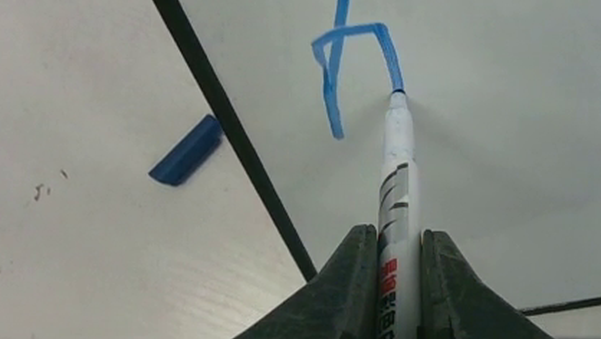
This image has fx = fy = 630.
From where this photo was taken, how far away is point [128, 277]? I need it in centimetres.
About 33.0 centimetres.

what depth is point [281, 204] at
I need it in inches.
About 8.1 inches.

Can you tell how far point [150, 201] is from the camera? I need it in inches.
About 13.0 inches.

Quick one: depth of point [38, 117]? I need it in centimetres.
About 34.9 centimetres.

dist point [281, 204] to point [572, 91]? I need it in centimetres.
About 9.7 centimetres.

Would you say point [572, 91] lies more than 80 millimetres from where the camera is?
Yes.

